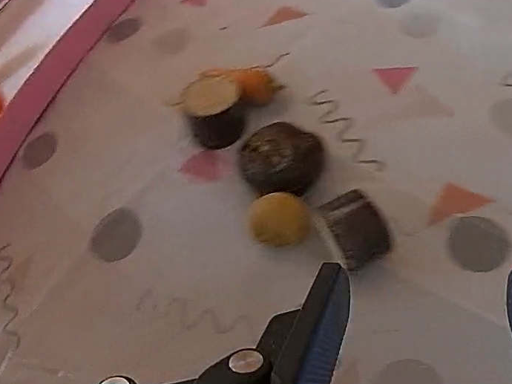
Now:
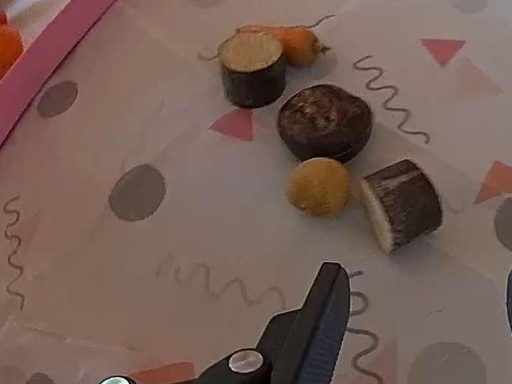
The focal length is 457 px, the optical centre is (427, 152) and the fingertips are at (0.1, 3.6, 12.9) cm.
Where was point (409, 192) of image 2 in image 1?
[358, 220]
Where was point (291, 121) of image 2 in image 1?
[250, 160]
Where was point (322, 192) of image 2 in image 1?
[281, 224]
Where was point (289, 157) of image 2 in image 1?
[249, 194]
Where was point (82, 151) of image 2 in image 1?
[65, 199]
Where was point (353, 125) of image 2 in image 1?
[305, 160]
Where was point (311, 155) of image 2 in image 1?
[270, 190]
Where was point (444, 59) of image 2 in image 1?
[397, 87]
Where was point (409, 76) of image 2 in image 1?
[363, 106]
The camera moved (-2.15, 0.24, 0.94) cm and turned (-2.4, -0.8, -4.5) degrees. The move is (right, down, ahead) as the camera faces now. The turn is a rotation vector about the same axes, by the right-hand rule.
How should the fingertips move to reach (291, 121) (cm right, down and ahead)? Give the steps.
In image 1: (250, 160)
Lens distortion: too large to triangulate
Depth by eye ≈ 20.4 cm
Right of the camera = (x - centre x) * depth / focal length = (291 - 427) * 20.4 / 457 = -6.1 cm
Down from the camera = (y - centre y) * depth / focal length = (121 - 152) * 20.4 / 457 = -1.4 cm
Offset = (right, down, depth) - fingertips = (-6.1, -1.4, 20.4) - (0.1, 3.6, 12.9) = (-6.2, -5.0, 7.5) cm
If I closed now, would that point be between the fingertips? no
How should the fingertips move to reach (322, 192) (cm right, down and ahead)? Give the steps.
In image 1: (281, 224)
Lens distortion: too large to triangulate
Depth by eye ≈ 18.5 cm
Right of the camera = (x - centre x) * depth / focal length = (322 - 427) * 18.5 / 457 = -4.3 cm
Down from the camera = (y - centre y) * depth / focal length = (192 - 152) * 18.5 / 457 = 1.6 cm
Offset = (right, down, depth) - fingertips = (-4.3, 1.6, 18.5) - (0.1, 3.6, 12.9) = (-4.4, -2.0, 5.6) cm
If I closed now, would that point be between the fingertips? no
